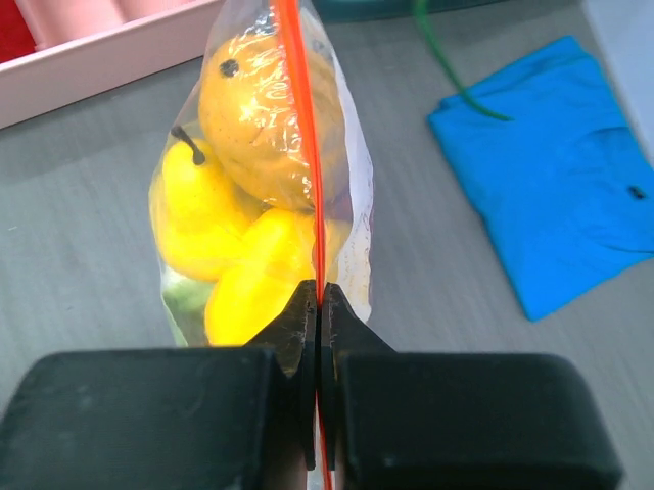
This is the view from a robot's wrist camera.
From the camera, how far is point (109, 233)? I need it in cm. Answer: 35.0
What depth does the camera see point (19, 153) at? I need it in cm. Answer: 34.3
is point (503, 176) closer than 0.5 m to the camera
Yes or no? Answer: yes
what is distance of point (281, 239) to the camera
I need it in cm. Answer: 15.8
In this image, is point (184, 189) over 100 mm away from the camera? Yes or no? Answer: yes
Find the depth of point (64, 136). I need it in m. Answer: 0.351
